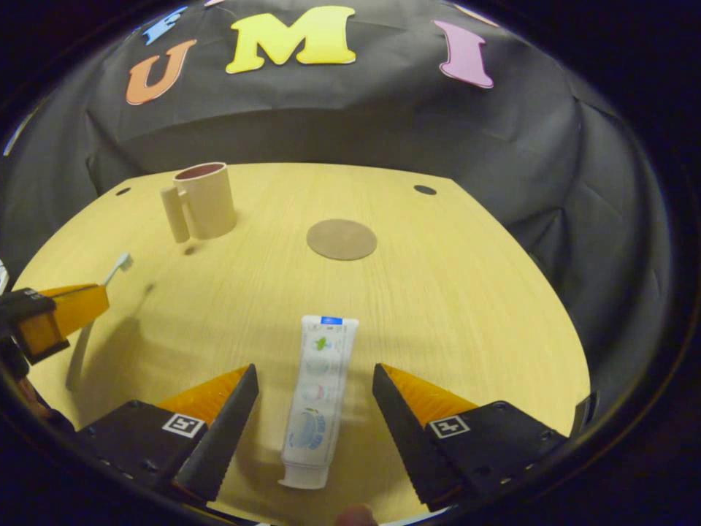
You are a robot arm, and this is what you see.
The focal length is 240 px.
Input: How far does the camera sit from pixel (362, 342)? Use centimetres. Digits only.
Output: 18.5
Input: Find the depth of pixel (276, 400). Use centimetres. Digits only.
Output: 13.5
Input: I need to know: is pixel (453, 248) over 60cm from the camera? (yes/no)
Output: No.
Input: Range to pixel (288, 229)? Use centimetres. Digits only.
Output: 30.3
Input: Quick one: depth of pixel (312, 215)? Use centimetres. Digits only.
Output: 34.0
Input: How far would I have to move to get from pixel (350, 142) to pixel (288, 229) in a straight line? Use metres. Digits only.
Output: 0.374
